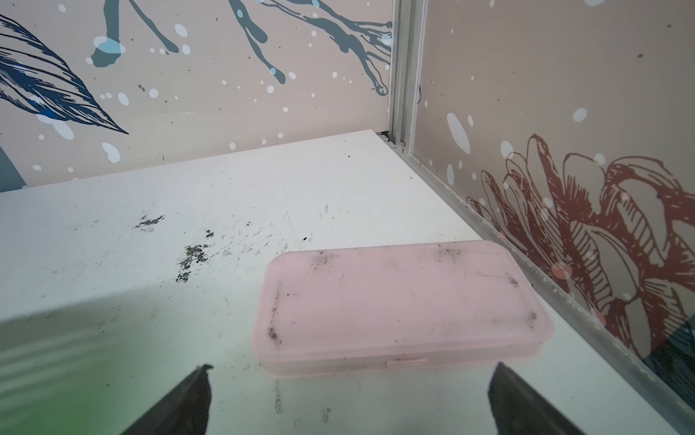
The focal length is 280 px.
Question: I'd like to know the distance between pixel 408,423 and the flat pink case at pixel 400,304. Answer in a sentence.
Answer: Pixel 408,423 and the flat pink case at pixel 400,304 are 2.6 inches apart.

Question: In three-dimensional space, how far apart are pixel 34,371 and pixel 603,141? Answer in a sentence.
Answer: A straight line from pixel 34,371 to pixel 603,141 would be 17.9 inches long.

Question: What's the distance between pixel 628,328 and pixel 190,377? Answer in a sentence.
Answer: As the crow flies, pixel 628,328 to pixel 190,377 is 13.1 inches.

Question: How far from the camera would you say the flat pink case at pixel 400,304 is? Answer in a sentence.
Answer: The flat pink case at pixel 400,304 has a depth from the camera of 7.8 inches.

Question: Distance of pixel 628,328 from the lens? Answer in a sentence.
Answer: The camera sees pixel 628,328 at a depth of 9.4 inches.

Question: camera to pixel 235,380 distance pls
Answer in a sentence.
Answer: In this image, the depth of pixel 235,380 is roughly 7.6 inches.

